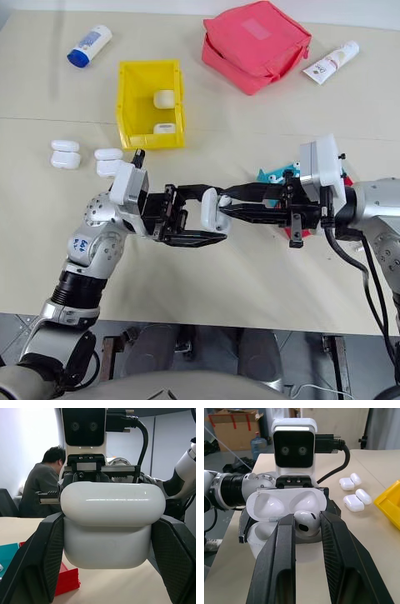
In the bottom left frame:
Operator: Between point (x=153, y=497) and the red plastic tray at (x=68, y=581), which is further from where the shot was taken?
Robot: the red plastic tray at (x=68, y=581)
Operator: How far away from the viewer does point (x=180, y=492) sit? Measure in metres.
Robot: approx. 0.321 metres
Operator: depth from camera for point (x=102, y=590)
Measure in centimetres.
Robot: approx. 27.6 centimetres
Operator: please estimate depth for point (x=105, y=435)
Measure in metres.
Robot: approx. 0.171 metres
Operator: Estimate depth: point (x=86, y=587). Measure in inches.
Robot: approx. 11.0 inches
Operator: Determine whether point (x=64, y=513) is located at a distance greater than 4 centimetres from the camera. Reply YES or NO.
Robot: YES
